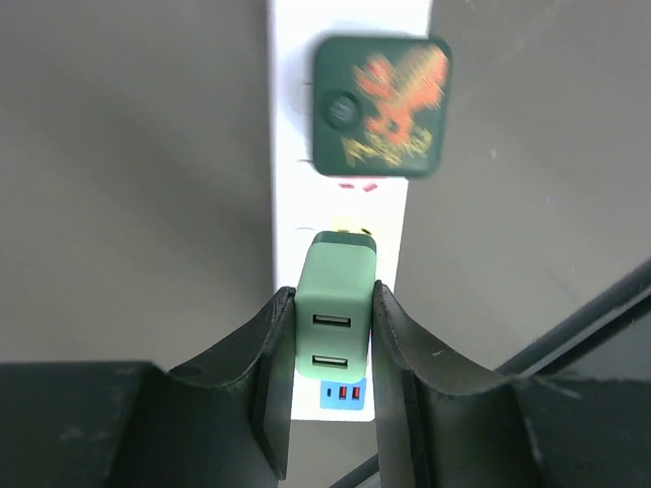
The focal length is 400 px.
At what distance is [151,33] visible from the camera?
0.753 feet

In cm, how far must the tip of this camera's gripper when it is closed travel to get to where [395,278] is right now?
12.1

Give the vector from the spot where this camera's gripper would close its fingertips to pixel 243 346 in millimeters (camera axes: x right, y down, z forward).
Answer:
(-21, 4, -60)

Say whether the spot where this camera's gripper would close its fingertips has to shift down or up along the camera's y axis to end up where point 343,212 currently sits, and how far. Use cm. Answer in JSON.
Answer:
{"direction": "up", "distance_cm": 3.8}

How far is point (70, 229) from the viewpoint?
281 mm

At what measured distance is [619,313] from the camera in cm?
31.1

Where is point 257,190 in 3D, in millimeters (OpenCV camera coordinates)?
(-49, -36, 267)

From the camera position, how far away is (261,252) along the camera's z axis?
0.939ft

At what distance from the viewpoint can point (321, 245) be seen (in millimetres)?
150

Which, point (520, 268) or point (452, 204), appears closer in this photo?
point (452, 204)

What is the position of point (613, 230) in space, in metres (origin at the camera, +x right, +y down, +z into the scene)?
(0.200, -0.010, 0.277)

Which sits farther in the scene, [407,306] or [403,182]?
[407,306]

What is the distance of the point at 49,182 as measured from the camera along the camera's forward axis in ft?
0.877

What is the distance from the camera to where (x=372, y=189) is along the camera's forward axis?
0.236 meters

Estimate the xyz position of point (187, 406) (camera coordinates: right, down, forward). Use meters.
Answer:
(-0.016, 0.018, 0.045)

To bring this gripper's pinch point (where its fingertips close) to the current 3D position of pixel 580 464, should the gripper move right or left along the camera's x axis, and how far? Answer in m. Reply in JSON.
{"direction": "right", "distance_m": 0.017}

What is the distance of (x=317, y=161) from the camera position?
173 mm

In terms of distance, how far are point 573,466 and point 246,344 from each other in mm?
72

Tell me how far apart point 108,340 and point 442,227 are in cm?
27.8

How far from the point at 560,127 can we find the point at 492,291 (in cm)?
12.2

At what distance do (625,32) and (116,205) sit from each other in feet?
1.101

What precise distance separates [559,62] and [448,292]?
16.5cm

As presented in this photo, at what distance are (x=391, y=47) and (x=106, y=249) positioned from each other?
9.60 inches

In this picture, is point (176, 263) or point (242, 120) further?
point (176, 263)

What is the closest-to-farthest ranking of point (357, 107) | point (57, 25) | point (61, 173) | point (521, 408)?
point (521, 408) < point (357, 107) < point (57, 25) < point (61, 173)

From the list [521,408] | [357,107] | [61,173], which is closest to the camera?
[521,408]

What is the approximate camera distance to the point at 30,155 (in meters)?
0.260
